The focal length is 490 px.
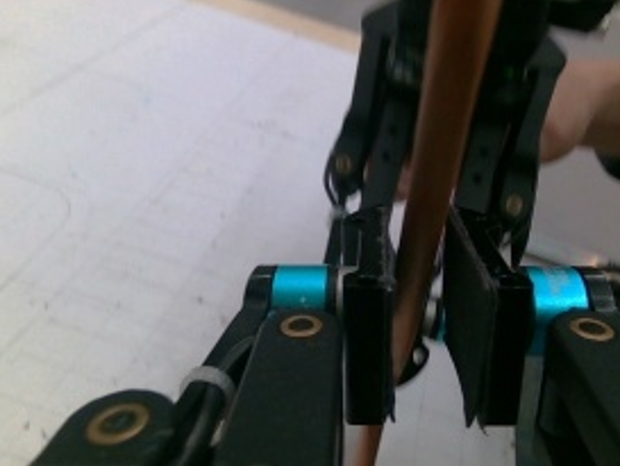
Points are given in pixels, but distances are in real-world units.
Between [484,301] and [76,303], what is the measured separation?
24.1 centimetres

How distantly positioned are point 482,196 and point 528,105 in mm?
37

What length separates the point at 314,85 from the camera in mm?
471

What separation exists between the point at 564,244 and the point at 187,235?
4.462 ft

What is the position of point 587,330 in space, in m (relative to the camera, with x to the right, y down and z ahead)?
(0.040, 0.014, 0.067)

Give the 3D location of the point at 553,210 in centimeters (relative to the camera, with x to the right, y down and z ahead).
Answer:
(78.4, -7.3, 150.4)

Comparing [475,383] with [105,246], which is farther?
[105,246]

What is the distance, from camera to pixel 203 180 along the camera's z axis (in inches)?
13.76

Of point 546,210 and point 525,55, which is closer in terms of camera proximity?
point 525,55

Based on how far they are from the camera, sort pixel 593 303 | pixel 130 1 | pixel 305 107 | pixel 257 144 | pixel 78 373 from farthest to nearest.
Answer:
pixel 130 1
pixel 305 107
pixel 257 144
pixel 78 373
pixel 593 303

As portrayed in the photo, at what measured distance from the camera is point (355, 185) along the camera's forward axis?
17.0 centimetres

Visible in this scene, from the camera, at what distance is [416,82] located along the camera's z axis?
161mm

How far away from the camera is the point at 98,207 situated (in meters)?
0.316

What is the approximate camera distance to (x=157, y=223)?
31.4 centimetres

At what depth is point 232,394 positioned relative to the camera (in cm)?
6.7

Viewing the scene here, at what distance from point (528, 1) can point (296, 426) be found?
0.136 meters

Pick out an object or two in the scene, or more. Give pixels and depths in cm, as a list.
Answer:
- spatula (443, 146): 7.3 cm

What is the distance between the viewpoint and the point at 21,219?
0.984 feet
